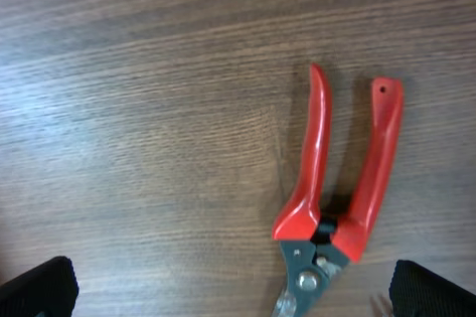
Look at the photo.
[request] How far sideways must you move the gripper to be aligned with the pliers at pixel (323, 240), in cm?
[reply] 4.8 centimetres right
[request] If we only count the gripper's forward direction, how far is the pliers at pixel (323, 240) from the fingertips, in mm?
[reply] Approximately 71 millimetres
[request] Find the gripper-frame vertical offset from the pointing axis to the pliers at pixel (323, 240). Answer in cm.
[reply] 4.5 centimetres down
